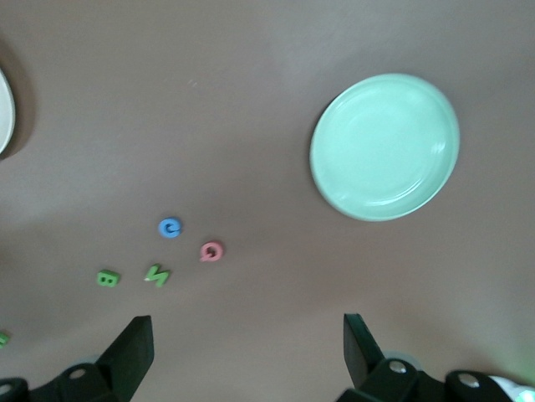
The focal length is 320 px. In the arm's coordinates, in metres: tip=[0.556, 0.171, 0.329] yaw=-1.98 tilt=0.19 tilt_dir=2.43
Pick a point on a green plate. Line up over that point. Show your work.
Green plate: pixel (385, 146)
Where the gripper would land: (272, 176)
Error right in the picture ≈ 0.162 m
Error up in the picture ≈ 0.045 m
Picture right, in the arm's axes = (cos(yaw), sin(yaw)) = (cos(-1.98), sin(-1.98)) = (-0.398, -0.917)
Picture up, in the arm's axes = (-sin(yaw), cos(yaw)) = (0.917, -0.398)
Move = error right × picture right + error up × picture up = 0.162 × (-0.398, -0.917) + 0.045 × (0.917, -0.398) = (-0.023, -0.166) m
Goal = tip + move = (0.556, 0.171) + (-0.023, -0.166) = (0.533, 0.005) m
Distance to move = √((-0.023)² + (-0.166)²) = 0.168 m
Lined up before the move (within 0.02 m)? 0.168 ≥ 0.02, so no
